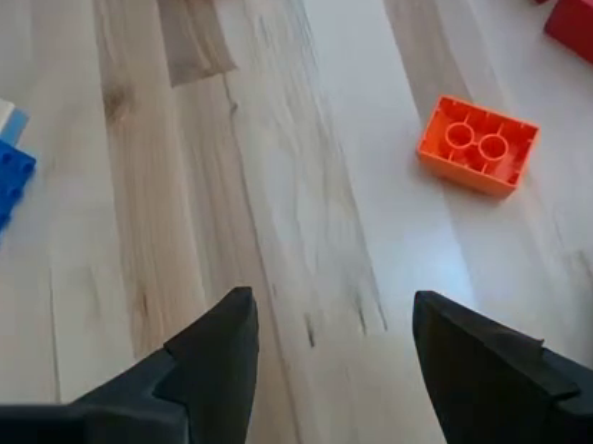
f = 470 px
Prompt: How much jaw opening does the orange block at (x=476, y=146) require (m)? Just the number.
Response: 0.048

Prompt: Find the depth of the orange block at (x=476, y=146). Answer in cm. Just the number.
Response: 21.8

